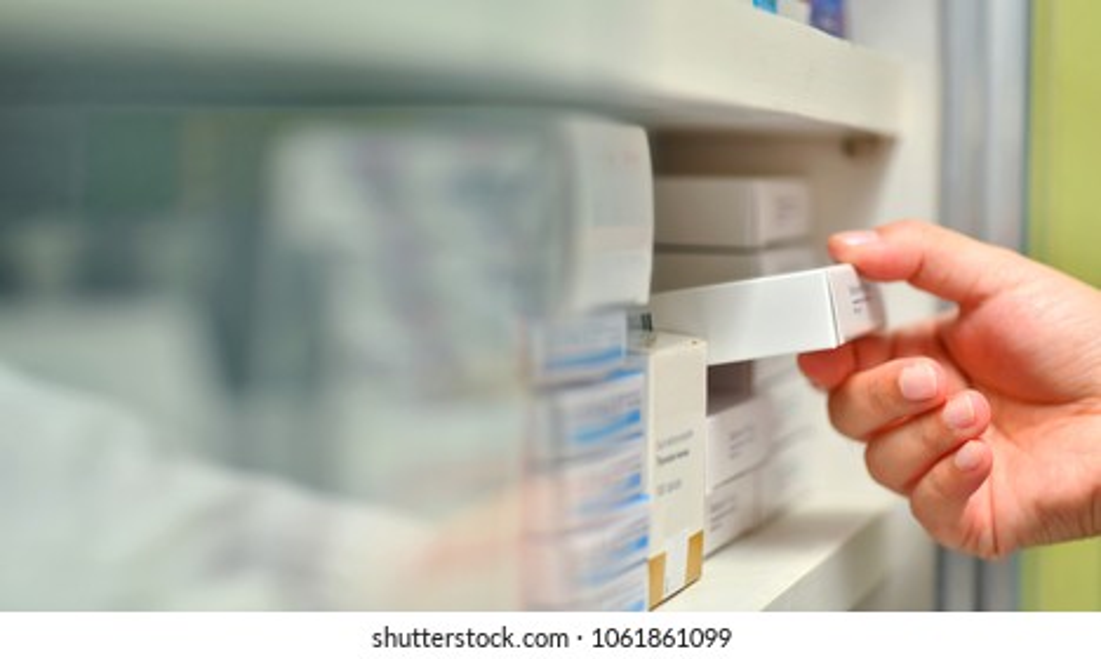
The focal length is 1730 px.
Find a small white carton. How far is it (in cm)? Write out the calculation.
Pixel: (674, 457)
Edge pixels: (674, 335), (676, 591)
Apparent size = √((676 - 674)² + (591 - 335)²) = 256 px
True size ≈ 10.5 cm
Depth = focal length × true size / apparent size = 1730 × 10.5 / 256 = 71.0 cm
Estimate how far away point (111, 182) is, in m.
0.613
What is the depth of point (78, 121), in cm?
63.3
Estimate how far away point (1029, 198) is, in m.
0.864
